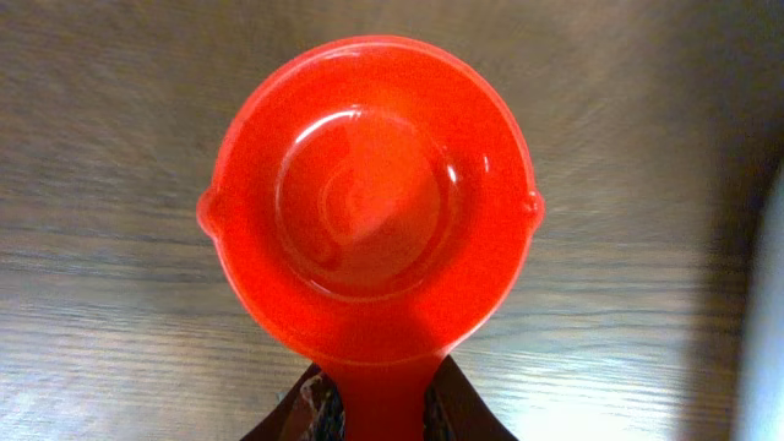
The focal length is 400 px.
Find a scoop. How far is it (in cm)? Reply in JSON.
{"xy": [371, 208], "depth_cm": 10.4}
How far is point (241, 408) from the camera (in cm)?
12.4
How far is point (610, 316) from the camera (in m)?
0.14
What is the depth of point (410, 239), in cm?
10.6
